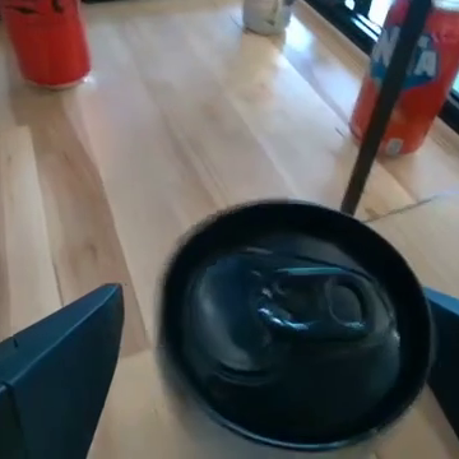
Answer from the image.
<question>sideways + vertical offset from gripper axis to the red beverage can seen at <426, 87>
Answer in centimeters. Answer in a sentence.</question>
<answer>To line the gripper up with the red beverage can seen at <426, 87> in its own frame, it should move 12.8 cm to the right and 4.8 cm up.</answer>
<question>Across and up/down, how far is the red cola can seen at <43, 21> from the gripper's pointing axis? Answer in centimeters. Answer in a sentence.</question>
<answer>To line the gripper up with the red cola can seen at <43, 21> in its own frame, it should move 16.5 cm to the left and 9.8 cm up.</answer>
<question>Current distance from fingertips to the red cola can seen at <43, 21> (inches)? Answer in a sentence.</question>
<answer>The red cola can seen at <43, 21> lies roughly 13.2 in from the fingertips.</answer>
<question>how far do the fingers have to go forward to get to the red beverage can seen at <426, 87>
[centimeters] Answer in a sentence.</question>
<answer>Ignoring sideways offset, the red beverage can seen at <426, 87> is ahead of the fingertips along the gripper's axis by 22.1 cm.</answer>
